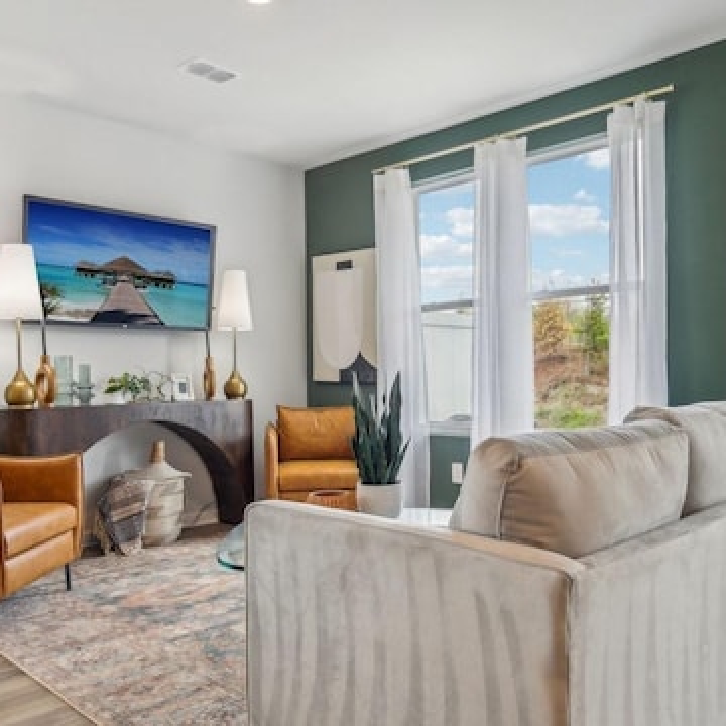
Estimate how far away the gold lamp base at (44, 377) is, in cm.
391.6
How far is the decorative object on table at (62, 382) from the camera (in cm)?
417.2
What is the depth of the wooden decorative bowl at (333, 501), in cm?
294.9
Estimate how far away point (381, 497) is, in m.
2.756
